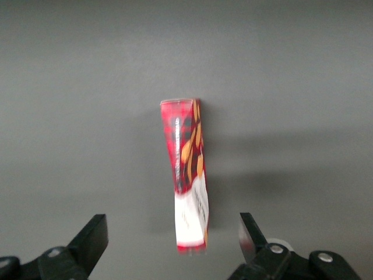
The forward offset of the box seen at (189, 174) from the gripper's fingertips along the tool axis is 13.0 cm.
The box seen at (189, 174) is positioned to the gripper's right.
